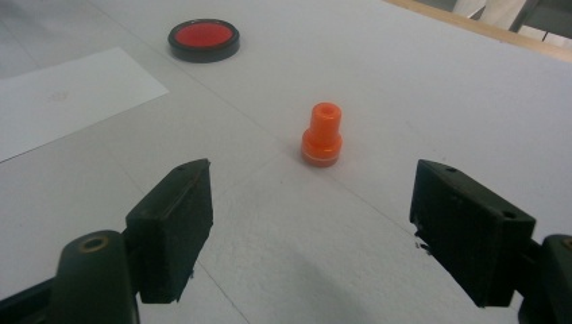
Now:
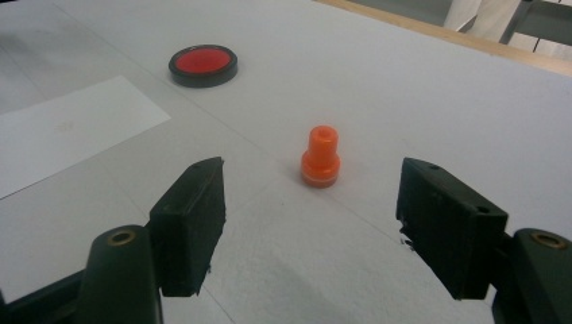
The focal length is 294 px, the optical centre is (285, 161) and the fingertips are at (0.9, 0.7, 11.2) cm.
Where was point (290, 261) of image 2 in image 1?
[287, 239]
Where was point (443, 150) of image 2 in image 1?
[447, 135]
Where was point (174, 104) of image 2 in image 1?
[173, 78]
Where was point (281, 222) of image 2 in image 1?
[279, 199]
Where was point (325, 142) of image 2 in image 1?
[328, 119]
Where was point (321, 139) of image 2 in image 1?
[324, 116]
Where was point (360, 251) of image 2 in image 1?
[359, 232]
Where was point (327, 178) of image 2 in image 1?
[328, 158]
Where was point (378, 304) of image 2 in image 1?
[375, 285]
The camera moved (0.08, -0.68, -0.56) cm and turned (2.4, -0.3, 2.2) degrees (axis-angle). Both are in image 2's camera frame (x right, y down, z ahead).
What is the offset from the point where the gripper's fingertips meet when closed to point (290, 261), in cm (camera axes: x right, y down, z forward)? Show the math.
In image 1: (287, 239)
Lens distortion: small
Without the rotation = (287, 239) rotated by (-2.4, 0.3, -2.2) degrees = (292, 252)
Shift in y = 252 - 261 = -9 px, too small to triangulate
Depth by eye ~ 16.4 cm
Right of the camera = (x - centre x) * depth / focal length = (290 - 285) * 16.4 / 294 = 0.3 cm
Down from the camera = (y - centre y) * depth / focal length = (261 - 161) * 16.4 / 294 = 5.6 cm
Offset = (right, down, depth) - fingertips = (0.3, 5.6, 16.4) - (0.9, 0.7, 11.2) = (-0.6, 4.9, 5.2) cm
If I closed now, would that point be between the fingertips? no
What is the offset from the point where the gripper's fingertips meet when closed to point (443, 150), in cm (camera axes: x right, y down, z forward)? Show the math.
In image 1: (447, 135)
Lens distortion: small
Without the rotation = (447, 135) rotated by (-2.4, 0.3, -2.2) degrees = (448, 141)
Shift in y = 141 - 150 = -9 px, too small to triangulate
Depth by eye ~ 22.8 cm
Right of the camera = (x - centre x) * depth / focal length = (443 - 285) * 22.8 / 294 = 12.3 cm
Down from the camera = (y - centre y) * depth / focal length = (150 - 161) * 22.8 / 294 = -0.9 cm
Offset = (right, down, depth) - fingertips = (12.3, -0.9, 22.8) - (0.9, 0.7, 11.2) = (11.4, -1.6, 11.6) cm
If I closed now, would that point be between the fingertips? no
